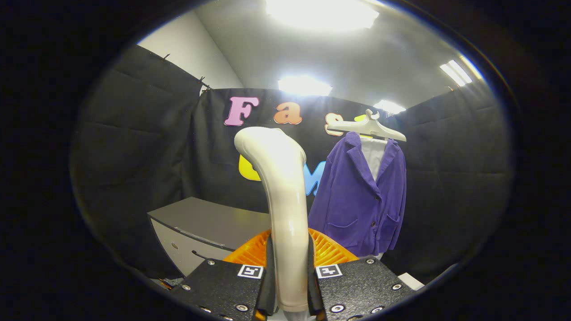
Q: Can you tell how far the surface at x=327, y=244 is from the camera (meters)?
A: 0.094 m
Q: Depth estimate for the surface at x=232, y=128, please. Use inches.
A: 42.2 in
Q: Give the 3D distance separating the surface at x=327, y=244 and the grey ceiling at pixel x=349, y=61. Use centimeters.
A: 263.0 cm
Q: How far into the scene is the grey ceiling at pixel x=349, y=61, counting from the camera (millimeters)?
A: 1650 mm
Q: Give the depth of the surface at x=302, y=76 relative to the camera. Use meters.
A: 2.412 m
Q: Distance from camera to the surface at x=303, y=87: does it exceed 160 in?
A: nope
